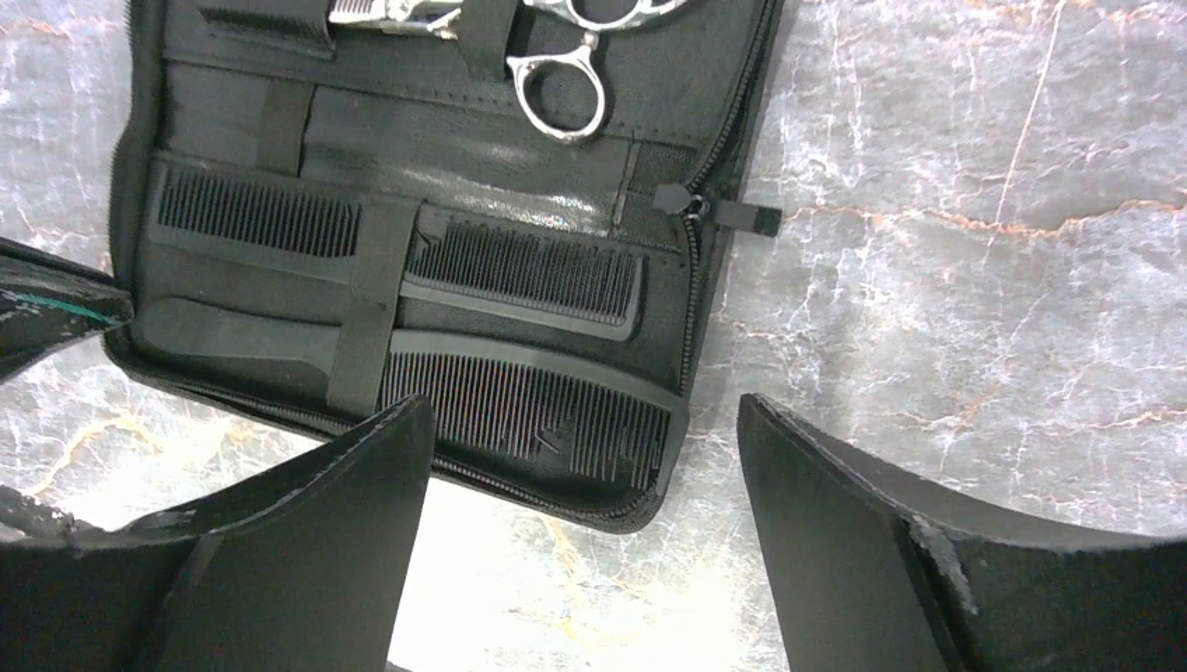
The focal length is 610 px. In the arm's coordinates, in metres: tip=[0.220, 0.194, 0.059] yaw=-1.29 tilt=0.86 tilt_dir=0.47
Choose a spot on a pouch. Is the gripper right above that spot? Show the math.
Pouch: at (381, 251)
Spot straight below the gripper: (613, 387)
Gap right in the picture ≈ -0.080 m
Gap up in the picture ≈ 0.044 m
Picture right, in the arm's axes = (cos(yaw), sin(yaw)) = (cos(-1.29), sin(-1.29)) = (0.277, -0.961)
Picture up, in the arm's axes = (-sin(yaw), cos(yaw)) = (0.961, 0.277)
Move = gap right × picture right + gap up × picture up = -0.080 × (0.277, -0.961) + 0.044 × (0.961, 0.277) = (0.020, 0.089) m
New position = tip + move = (0.220, 0.194) + (0.020, 0.089) = (0.240, 0.283) m
Length of the move = √(0.020² + 0.089²) = 0.091 m
Lined up (within 0.02 m)? 0.091 ≥ 0.02, so no
